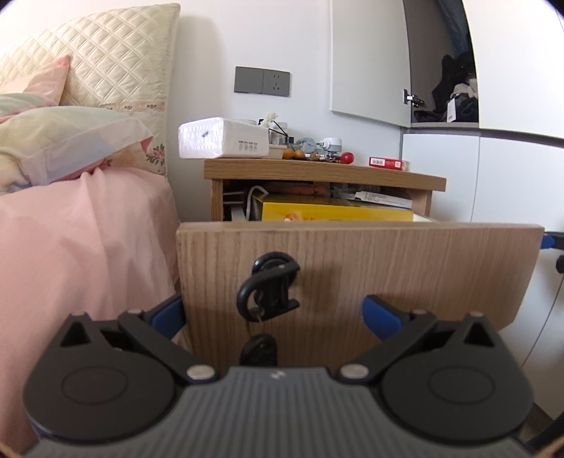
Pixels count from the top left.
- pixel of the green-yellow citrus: Not in the image
- pink cover pixel: 81,240
